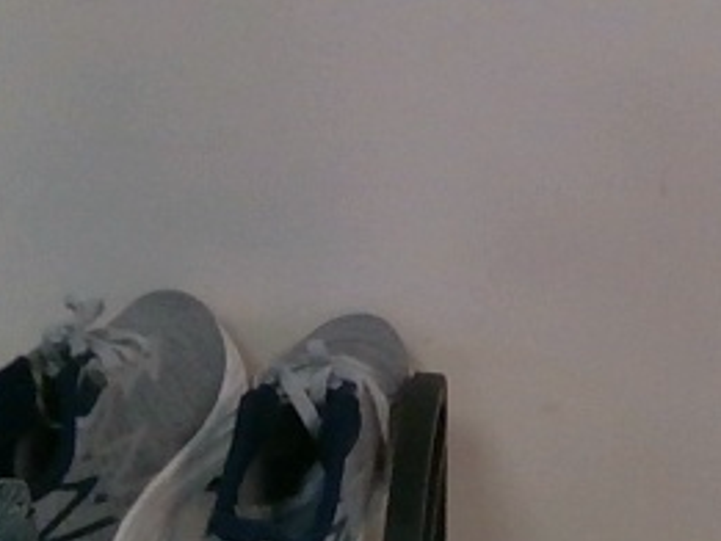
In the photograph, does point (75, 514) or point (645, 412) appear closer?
point (75, 514)

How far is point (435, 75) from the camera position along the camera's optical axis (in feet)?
1.855

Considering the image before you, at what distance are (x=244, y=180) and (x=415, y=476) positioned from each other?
196 millimetres

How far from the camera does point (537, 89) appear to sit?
1.842 feet

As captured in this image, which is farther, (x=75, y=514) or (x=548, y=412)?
(x=548, y=412)

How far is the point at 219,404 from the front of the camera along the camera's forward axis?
594 mm

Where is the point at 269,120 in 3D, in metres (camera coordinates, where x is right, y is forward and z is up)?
(-0.048, 0.589, 0.080)

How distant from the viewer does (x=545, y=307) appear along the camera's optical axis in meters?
0.623

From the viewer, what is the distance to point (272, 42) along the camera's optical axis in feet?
1.868

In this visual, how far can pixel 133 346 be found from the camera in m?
0.574

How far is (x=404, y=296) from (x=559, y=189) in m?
0.109

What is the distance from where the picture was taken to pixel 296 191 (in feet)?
1.986

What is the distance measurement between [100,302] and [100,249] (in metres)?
0.032

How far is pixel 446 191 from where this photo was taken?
0.594m

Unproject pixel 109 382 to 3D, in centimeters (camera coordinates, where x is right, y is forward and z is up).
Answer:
(-12.2, 54.0, -5.5)

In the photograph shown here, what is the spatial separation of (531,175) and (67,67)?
0.253 m

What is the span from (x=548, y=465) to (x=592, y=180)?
0.198 metres

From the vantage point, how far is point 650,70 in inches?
21.60

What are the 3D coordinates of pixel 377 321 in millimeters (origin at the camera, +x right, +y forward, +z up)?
(10, 631, -29)

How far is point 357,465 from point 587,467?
0.720 ft

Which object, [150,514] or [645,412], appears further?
[645,412]
